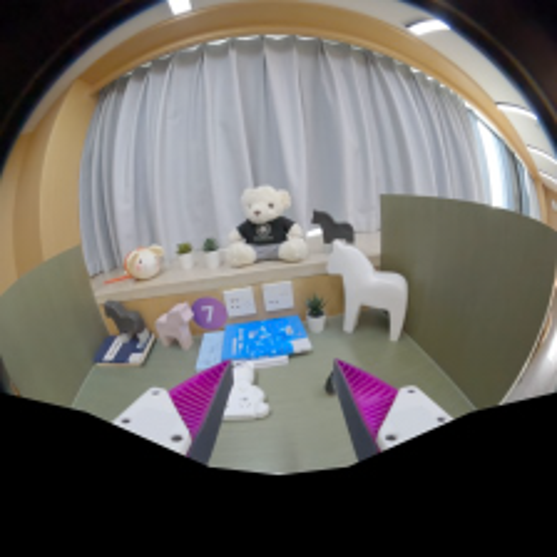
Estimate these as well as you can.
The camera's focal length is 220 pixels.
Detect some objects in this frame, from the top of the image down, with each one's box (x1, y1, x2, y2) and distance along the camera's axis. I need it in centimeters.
1. round plush toy: [229, 184, 308, 266]; 66.8 cm
2. dark gray horse figurine: [311, 209, 353, 244]; 68.1 cm
3. small potted plant: [204, 239, 219, 269]; 67.9 cm
4. white horse figurine: [328, 241, 408, 341]; 53.6 cm
5. small potted plant: [177, 244, 194, 269]; 71.0 cm
6. round plush toy: [104, 246, 164, 283]; 62.6 cm
7. small potted plant: [306, 293, 326, 333]; 62.0 cm
8. purple round sign: [191, 298, 229, 331]; 65.2 cm
9. dark gray horse figurine: [104, 301, 149, 346]; 55.7 cm
10. pink elephant figurine: [154, 303, 194, 351]; 57.3 cm
11. blue book: [221, 316, 311, 361]; 59.5 cm
12. blue book: [94, 336, 154, 366]; 53.5 cm
13. white bear figurine: [224, 361, 271, 420]; 37.8 cm

